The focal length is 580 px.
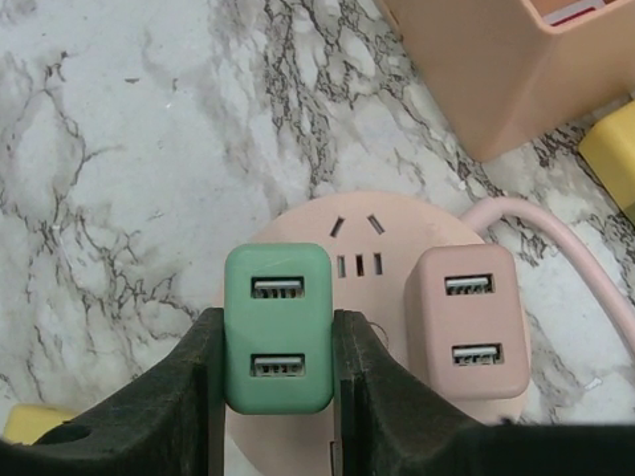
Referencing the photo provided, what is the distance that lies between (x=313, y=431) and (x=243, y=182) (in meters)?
0.106

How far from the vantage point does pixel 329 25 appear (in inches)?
10.14

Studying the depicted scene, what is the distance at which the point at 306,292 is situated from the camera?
135 mm

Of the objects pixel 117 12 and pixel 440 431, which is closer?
pixel 440 431

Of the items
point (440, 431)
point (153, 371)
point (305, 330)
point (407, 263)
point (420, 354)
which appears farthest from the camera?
point (407, 263)

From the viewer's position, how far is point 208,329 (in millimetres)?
125

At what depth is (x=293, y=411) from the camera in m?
0.130

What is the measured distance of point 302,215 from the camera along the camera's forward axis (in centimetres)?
20.3

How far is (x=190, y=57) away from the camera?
0.256m

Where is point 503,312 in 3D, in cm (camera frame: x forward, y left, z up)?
(14.5, -4.7, -1.9)

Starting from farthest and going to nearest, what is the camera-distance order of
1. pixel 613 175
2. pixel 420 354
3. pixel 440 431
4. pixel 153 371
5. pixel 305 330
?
pixel 613 175 > pixel 420 354 > pixel 305 330 > pixel 153 371 > pixel 440 431

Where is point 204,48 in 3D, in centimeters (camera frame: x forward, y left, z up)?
(25.7, 5.0, 8.5)

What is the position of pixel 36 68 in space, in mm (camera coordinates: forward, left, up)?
(259, 127, 77)

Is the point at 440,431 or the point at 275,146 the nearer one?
the point at 440,431

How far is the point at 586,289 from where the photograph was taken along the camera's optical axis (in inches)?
8.70

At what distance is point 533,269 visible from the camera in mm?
224

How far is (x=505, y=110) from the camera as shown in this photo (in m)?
0.193

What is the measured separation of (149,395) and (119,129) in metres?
0.186

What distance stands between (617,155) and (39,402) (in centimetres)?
23.7

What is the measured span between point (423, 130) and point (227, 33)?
98mm

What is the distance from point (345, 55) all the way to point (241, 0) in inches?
2.18

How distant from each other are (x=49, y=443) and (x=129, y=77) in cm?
21.7

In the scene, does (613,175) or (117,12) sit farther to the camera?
(117,12)
